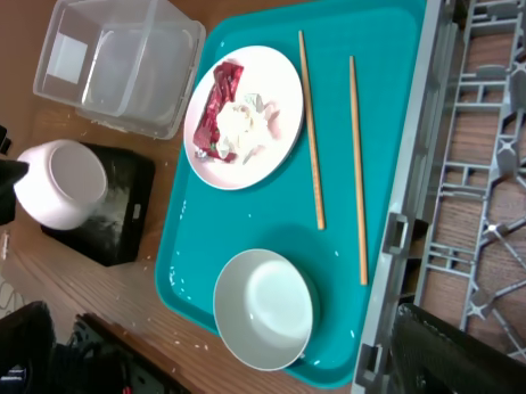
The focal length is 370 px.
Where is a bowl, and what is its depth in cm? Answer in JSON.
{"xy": [263, 290], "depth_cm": 42.0}
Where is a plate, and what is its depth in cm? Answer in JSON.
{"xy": [271, 79], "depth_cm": 45.8}
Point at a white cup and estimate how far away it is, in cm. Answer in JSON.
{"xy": [60, 189], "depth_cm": 42.7}
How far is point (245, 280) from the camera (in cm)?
42.3
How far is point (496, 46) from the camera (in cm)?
31.6
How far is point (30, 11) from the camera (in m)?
0.88
